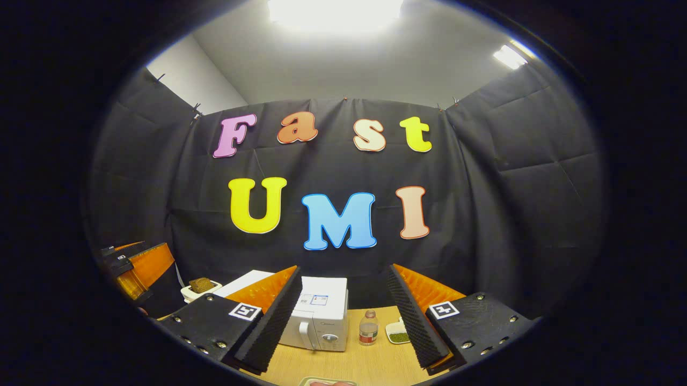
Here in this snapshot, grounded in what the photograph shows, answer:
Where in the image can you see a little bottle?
[367, 327]

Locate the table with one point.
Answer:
(370,364)

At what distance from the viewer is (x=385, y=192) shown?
0.789 meters

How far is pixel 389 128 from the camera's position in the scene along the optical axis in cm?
88.1

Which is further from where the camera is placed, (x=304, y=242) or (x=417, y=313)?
(x=304, y=242)

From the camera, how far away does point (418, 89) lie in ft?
5.490

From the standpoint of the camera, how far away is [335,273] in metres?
0.709

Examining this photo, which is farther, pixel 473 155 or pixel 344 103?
pixel 344 103

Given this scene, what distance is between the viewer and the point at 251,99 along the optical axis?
6.310ft

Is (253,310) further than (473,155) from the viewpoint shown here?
No

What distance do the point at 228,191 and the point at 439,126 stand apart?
1.336 metres

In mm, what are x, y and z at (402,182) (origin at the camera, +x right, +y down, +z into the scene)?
(283, -80, 804)

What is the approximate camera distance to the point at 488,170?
1.973 ft

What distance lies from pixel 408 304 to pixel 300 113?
1.057 m

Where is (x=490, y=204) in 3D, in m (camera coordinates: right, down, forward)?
(0.676, 0.041, 0.580)

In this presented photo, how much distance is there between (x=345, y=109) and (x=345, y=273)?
3.337 feet

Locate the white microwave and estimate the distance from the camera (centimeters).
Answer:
(319, 316), 32.2 centimeters

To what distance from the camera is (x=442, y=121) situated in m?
0.895

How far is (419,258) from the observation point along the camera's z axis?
72.2 cm

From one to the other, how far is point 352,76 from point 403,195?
1927mm
